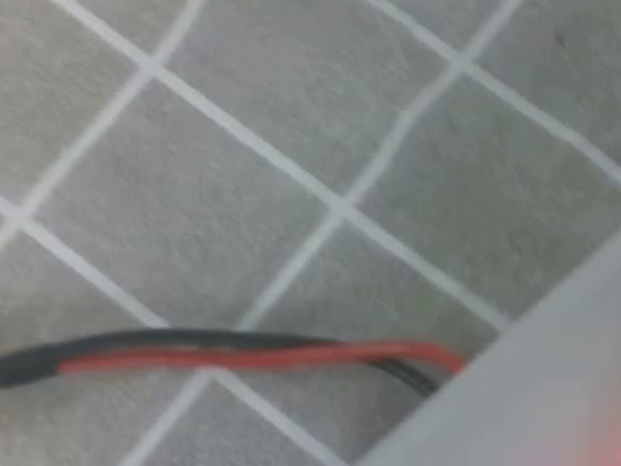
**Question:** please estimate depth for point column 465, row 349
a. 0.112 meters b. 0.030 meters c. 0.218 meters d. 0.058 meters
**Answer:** c

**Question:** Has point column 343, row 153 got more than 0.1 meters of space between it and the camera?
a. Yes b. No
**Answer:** a

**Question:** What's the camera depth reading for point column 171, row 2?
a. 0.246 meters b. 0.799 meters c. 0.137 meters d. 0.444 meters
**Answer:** a

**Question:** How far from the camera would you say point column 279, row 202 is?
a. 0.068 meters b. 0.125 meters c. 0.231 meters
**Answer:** c

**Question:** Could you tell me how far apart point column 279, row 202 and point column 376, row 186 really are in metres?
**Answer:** 0.019 meters

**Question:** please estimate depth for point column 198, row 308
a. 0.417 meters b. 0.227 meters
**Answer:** b

